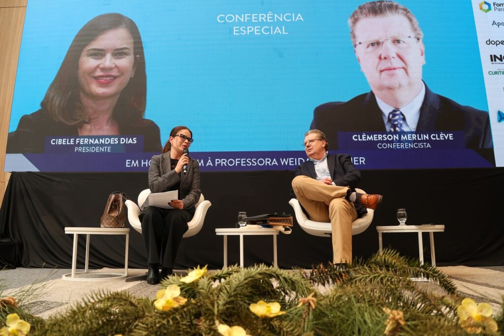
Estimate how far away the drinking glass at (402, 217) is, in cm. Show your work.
Opposite edges: (401, 208), (402, 225)
Actual size: about 14.3 cm
Apparent size = sqrt((402 - 401)^2 + (225 - 208)^2) = 17 px
Focal length: about 420 px
Distance from the camera = focal length * actual size / apparent size = 420 * 14.3 / 17 = 353.3 cm
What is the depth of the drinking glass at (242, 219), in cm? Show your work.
Opposite edges: (242, 211), (242, 226)
Actual size: about 12.9 cm
Apparent size = 226 - 211 = 15 px
Distance from the camera = focal length * actual size / apparent size = 420 * 12.9 / 15 = 361.2 cm
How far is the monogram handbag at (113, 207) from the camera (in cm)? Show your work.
Opposite edges: (113, 192), (113, 228)
Actual size: about 31.9 cm
Apparent size = 228 - 192 = 36 px
Distance from the camera = focal length * actual size / apparent size = 420 * 31.9 / 36 = 372.2 cm
